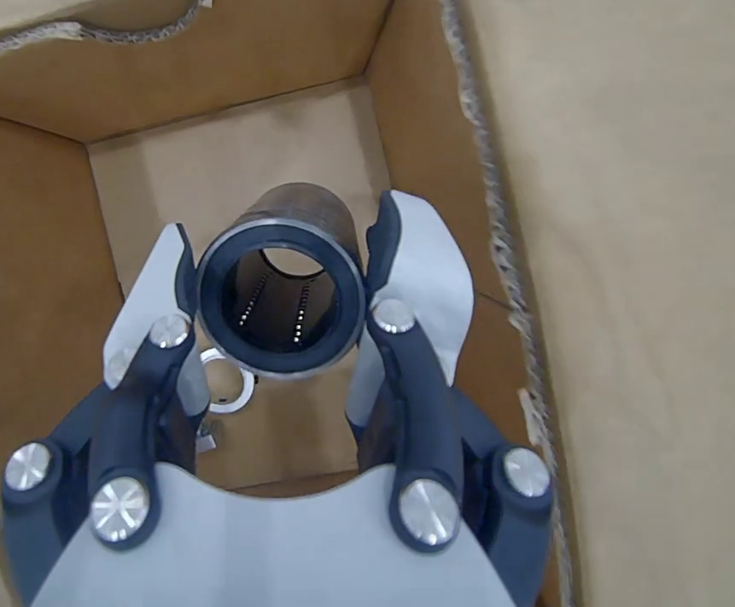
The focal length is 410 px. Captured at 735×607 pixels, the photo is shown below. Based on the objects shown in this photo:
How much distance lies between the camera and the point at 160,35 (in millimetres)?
144

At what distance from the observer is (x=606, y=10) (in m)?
0.123

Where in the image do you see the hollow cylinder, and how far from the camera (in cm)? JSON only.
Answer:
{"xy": [276, 306], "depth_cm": 13.5}

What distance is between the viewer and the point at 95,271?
0.251m

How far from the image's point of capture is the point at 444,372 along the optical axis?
0.088 metres

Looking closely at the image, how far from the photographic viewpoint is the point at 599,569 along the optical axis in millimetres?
178

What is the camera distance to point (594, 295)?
149 mm

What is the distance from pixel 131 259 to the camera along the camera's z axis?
28.1 cm

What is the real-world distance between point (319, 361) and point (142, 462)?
0.190 ft

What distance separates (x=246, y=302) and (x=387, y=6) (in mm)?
158

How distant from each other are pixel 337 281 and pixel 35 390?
184 mm

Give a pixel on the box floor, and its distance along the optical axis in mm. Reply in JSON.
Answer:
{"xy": [146, 177], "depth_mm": 268}

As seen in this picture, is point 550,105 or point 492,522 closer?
point 492,522

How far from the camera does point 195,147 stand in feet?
0.879

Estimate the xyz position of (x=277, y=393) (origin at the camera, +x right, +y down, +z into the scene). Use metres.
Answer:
(-0.071, 0.068, 0.315)

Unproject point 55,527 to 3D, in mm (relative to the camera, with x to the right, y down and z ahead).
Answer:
(-49, 36, 61)

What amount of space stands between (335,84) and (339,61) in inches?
1.48

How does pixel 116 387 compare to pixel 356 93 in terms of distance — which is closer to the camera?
pixel 116 387

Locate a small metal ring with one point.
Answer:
[227, 385]

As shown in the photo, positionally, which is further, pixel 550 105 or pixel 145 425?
pixel 550 105
